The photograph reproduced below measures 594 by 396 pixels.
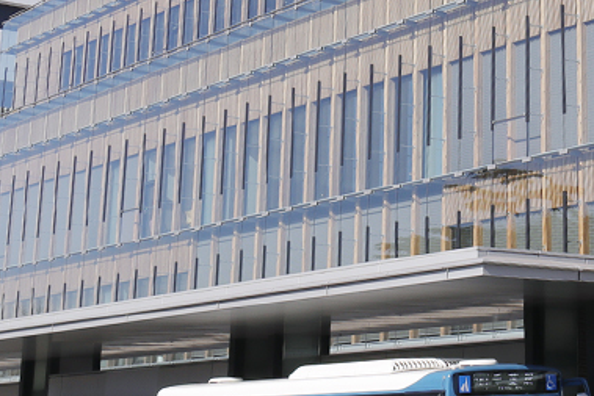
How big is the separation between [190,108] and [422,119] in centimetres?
1148

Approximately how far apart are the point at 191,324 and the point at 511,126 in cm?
988

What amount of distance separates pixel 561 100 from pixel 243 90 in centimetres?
1385

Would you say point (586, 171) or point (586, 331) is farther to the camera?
point (586, 171)

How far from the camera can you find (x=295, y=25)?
133 feet

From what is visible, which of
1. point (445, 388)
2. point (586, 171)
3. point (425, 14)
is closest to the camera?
point (445, 388)

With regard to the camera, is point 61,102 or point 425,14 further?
point 61,102

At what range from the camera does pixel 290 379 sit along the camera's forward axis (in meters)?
22.4

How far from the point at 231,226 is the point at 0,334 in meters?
9.35

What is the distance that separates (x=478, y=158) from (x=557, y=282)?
12358 mm

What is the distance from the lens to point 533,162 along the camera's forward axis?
102 ft

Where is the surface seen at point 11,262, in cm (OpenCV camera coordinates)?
(-1172, 265, 5028)

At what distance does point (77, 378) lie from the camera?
121ft

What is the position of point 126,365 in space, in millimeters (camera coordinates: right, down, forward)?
(-6584, 6474, 46903)

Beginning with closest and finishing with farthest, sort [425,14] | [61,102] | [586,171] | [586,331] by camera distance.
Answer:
[586,331], [586,171], [425,14], [61,102]

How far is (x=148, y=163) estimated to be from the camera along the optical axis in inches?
1760

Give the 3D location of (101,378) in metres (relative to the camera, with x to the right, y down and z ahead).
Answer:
(-5.73, 5.28, 35.59)

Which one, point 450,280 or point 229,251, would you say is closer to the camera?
point 450,280

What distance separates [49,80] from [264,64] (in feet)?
54.4

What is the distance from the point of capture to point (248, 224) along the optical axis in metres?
40.0

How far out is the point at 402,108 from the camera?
3547 cm

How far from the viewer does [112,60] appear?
50.8m

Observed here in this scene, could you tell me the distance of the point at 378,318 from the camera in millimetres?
28329
